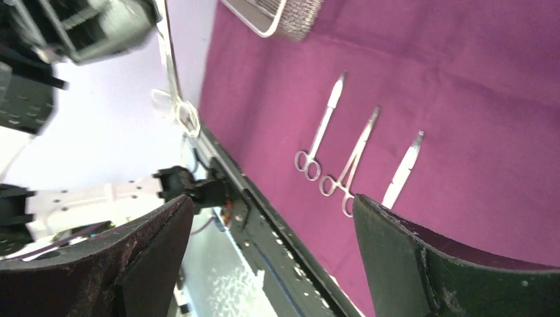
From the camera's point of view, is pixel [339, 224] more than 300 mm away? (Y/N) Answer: Y
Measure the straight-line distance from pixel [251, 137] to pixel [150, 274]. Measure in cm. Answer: About 46.5 cm
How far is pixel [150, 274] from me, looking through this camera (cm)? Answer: About 9.7 cm
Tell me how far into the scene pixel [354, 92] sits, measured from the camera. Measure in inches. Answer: About 14.1 in
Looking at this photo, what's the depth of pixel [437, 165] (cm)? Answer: About 28.0 cm
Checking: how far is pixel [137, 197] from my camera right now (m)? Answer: About 0.504 m
